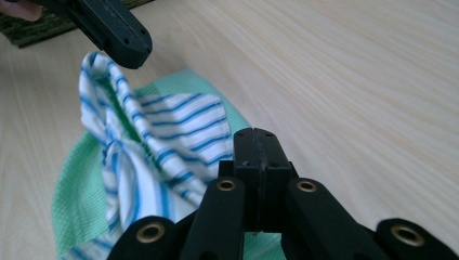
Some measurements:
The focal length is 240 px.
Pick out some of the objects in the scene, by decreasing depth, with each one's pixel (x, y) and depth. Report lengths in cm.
- dark green woven mat: [22, 34]; 26.7 cm
- green cloth: [78, 205]; 16.1 cm

